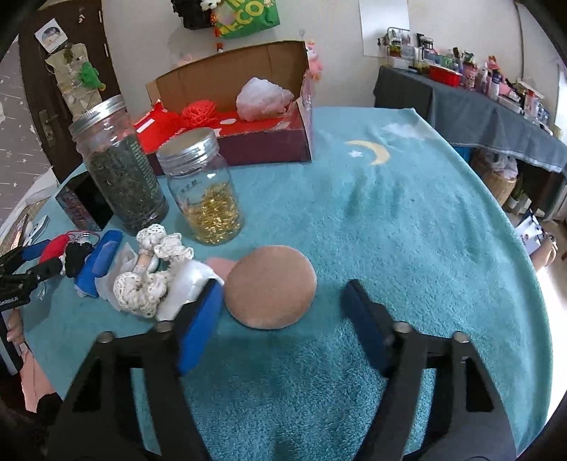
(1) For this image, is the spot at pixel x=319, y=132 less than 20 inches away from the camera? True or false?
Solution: True.
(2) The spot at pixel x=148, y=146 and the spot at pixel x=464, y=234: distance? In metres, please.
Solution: 0.491 metres.
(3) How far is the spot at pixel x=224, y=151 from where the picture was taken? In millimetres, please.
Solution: 222 millimetres.
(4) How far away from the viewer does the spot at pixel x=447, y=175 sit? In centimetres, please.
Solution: 18.4 centimetres.
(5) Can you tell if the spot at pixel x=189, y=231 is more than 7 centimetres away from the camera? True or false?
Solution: True.
